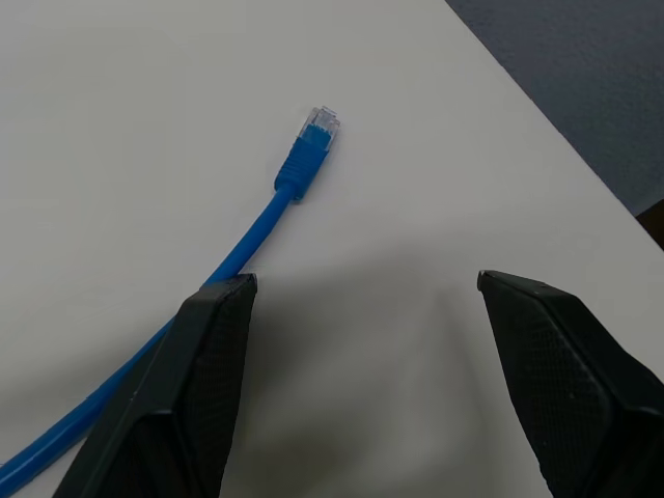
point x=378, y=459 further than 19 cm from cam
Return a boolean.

false

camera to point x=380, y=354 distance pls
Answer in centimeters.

11.2 cm

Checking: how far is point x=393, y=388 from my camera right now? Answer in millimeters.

109 mm

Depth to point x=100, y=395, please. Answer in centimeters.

9.1 cm

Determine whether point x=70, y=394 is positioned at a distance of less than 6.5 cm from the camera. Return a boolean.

false

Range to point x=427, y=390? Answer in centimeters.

11.1 cm

